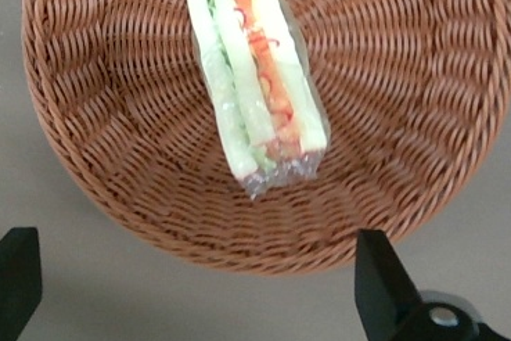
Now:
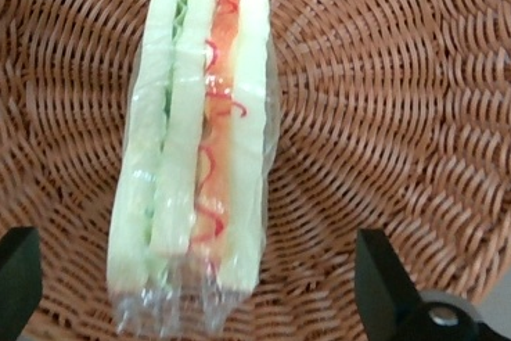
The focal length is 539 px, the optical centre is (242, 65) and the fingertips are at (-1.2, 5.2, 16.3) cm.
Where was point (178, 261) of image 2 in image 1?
[272, 145]
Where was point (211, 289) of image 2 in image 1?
[300, 153]
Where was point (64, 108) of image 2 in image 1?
[158, 104]
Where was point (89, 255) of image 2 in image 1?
[216, 200]
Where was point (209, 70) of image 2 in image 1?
[244, 26]
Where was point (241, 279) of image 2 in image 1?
[316, 141]
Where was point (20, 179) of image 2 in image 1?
[148, 165]
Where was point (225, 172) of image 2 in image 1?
[279, 82]
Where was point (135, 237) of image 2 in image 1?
[239, 142]
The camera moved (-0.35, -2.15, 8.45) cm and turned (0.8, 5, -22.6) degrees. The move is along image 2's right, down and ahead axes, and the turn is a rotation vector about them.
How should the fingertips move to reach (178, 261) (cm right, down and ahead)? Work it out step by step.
Match in image 1: (272, 145)
Lens distortion: small
With the camera's turn undone = (272, 145) rotated by (-0.8, -5, 22.6) degrees = (192, 149)
Disparity in y = 149 - 261 = -112 px
Pixels from centre = 149 - 65 = 84 px
Depth = (focal length × move down - pixels from centre × move ahead) / disparity = (539 × (-2.15) - 84 × 8.45) / (-112) = (-1158.85 - 709.8) / (-112) = -1868.65 / (-112) = 16.7 cm
Right of the camera = (x - centre x) × depth / focal length = (178 - 242) × 16.7 / 539 = -2.0 cm
Down from the camera = (y - centre y) × depth / focal length = (261 - 65) × 16.7 / 539 = 6.1 cm
From the fingertips = (right, down, depth) - fingertips = (-2.0, 6.1, 16.7) - (-1.2, 5.2, 16.3) = (-0.8, 0.9, 0.4) cm
Between the fingers? yes
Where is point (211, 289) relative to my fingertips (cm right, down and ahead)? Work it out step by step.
Match in image 1: (300, 153)
Lens distortion: small
With the camera's turn undone = (300, 153) rotated by (-0.8, -5, 22.6) degrees = (214, 167)
Disparity in y = 167 - 289 = -122 px
Pixels from centre = 167 - 65 = 102 px
Depth = (focal length × move down - pixels from centre × move ahead) / disparity = (539 × (-2.15) - 102 × 8.45) / (-122) = (-1158.85 - 861.9) / (-122) = -2020.75 / (-122) = 16.6 cm
Right of the camera = (x - centre x) × depth / focal length = (211 - 242) × 16.6 / 539 = -1.0 cm
Down from the camera = (y - centre y) × depth / focal length = (289 - 65) × 16.6 / 539 = 6.9 cm
From the fingertips = (right, down, depth) - fingertips = (-1.0, 6.9, 16.6) - (-1.2, 5.2, 16.3) = (0.2, 1.7, 0.3) cm
Between the fingers? maybe
